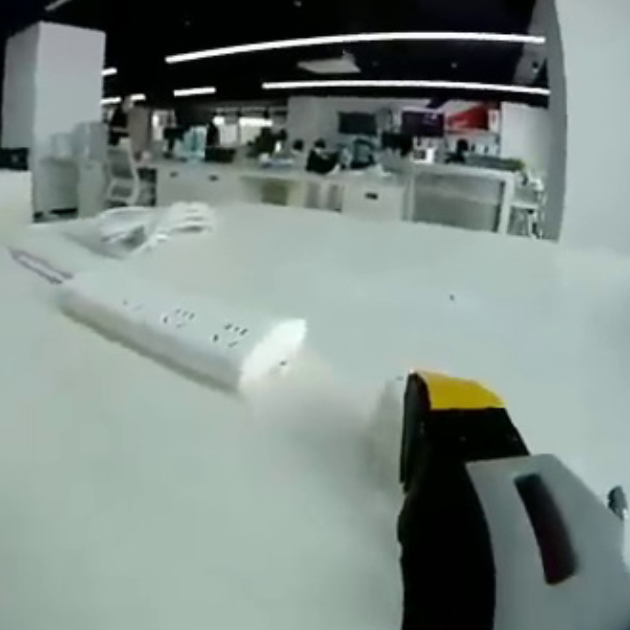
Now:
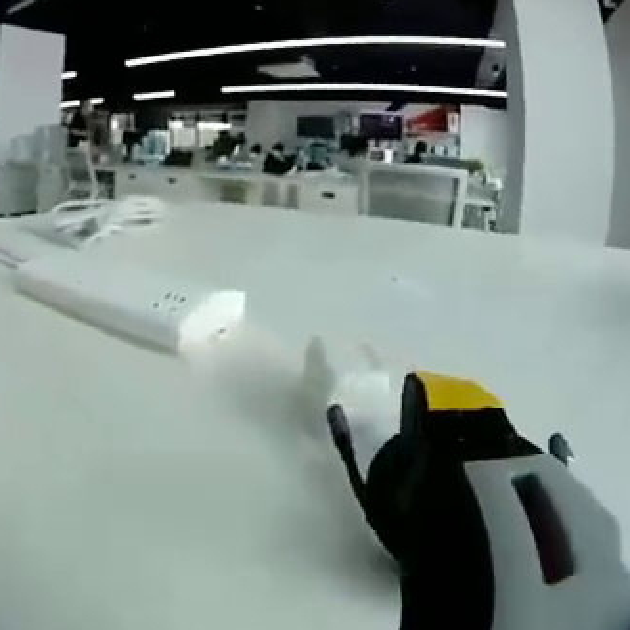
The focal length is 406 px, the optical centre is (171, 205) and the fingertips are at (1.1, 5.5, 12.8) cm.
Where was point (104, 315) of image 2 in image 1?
[160, 346]
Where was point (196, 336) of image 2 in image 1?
[257, 371]
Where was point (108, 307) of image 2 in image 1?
[164, 337]
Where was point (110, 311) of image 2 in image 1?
[166, 342]
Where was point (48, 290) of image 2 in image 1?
[98, 313]
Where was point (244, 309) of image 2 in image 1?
[304, 338]
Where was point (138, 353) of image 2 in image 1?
[195, 389]
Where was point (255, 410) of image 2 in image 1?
[315, 456]
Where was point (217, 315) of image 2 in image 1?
[277, 346]
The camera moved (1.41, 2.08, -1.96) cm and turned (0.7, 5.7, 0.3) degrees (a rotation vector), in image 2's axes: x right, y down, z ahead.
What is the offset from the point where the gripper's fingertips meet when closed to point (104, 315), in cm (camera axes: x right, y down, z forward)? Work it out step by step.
Same point in image 1: (160, 346)
Lens distortion: small
Without the rotation = (160, 346) rotated by (-0.7, -5.7, -0.3) degrees = (120, 353)
Parallax in y = 353 - 315 = 38 px
Pixels from centre = 353 - 205 = 148 px
Depth = (focal length * move down - pixels from centre * move ahead) / parallax = (406 * 2.08 - 148 * (-1.96)) / 38 = (844.48 - (-290.08)) / 38 = 1134.56 / 38 = 29.9 cm
Right of the camera: about -5.1 cm
Down from the camera: about 8.4 cm
Offset = (right, down, depth) - fingertips = (-5.1, 8.4, 29.9) - (1.1, 5.5, 12.8) = (-6.2, 2.9, 17.1) cm
Between the fingers? no
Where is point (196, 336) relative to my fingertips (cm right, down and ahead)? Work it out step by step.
Same point in image 1: (257, 371)
Lens distortion: too large to triangulate
Depth by eye: about 27.1 cm
Right of the camera: about 1.7 cm
Down from the camera: about 9.0 cm
Offset = (right, down, depth) - fingertips = (1.7, 9.0, 27.1) - (1.1, 5.5, 12.8) = (0.6, 3.5, 14.3) cm
Between the fingers? no
